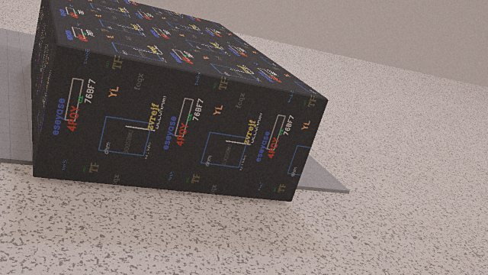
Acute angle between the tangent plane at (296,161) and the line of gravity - 0 degrees
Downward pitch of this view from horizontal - 18 degrees
